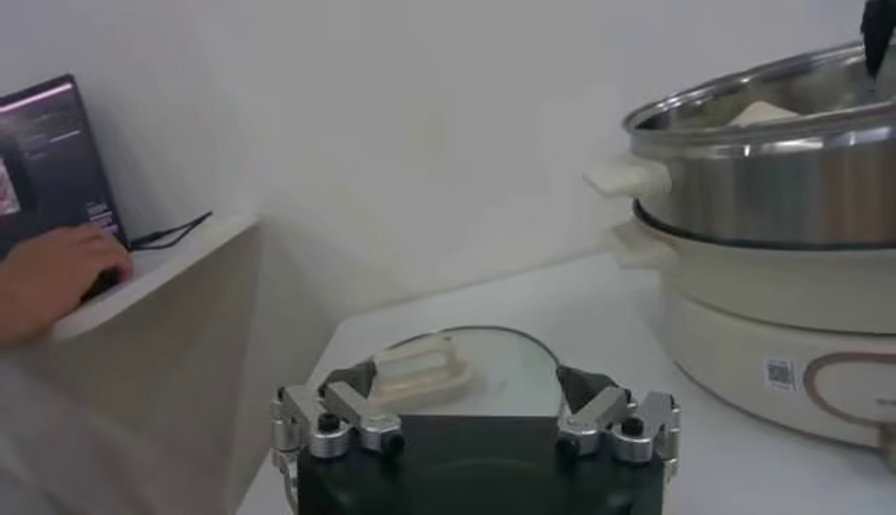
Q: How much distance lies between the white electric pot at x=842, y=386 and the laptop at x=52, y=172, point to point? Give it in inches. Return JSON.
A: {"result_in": 36.2}
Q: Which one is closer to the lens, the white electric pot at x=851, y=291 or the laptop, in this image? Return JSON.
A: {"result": "white electric pot"}
